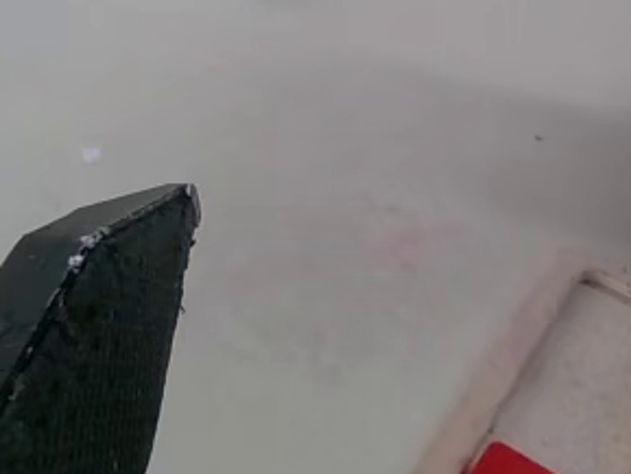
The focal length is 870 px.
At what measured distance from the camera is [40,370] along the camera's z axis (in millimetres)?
69

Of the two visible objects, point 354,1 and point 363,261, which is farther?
point 354,1

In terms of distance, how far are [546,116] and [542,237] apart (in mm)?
49

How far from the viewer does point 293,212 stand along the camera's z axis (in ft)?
0.796

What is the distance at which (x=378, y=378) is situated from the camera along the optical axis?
0.211m

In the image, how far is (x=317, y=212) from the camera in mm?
243

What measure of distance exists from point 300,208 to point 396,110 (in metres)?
0.049

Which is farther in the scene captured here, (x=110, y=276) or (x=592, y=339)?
(x=592, y=339)

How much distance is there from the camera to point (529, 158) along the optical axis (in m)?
0.254

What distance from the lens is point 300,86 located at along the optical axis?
27.5 centimetres

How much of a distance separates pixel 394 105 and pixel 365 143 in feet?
0.062

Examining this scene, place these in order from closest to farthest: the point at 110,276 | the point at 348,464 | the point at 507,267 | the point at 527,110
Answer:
1. the point at 110,276
2. the point at 348,464
3. the point at 507,267
4. the point at 527,110

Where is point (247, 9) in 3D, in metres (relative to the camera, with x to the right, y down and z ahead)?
(-0.023, -0.079, 0.299)

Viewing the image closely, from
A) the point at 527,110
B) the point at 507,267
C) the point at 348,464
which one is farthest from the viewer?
the point at 527,110

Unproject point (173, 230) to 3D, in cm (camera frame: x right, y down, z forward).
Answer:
(-1.5, -0.1, 9.8)

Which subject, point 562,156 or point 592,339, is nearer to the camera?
point 592,339

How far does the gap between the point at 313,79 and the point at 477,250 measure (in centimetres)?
8.2

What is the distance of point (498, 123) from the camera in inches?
10.37

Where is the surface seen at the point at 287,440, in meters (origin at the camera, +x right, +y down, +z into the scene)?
(-0.006, 0.045, 0.202)

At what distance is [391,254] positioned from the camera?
9.19 inches

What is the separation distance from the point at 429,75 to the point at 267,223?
7.9 cm

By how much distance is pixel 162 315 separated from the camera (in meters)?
0.094

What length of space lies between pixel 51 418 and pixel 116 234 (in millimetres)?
19
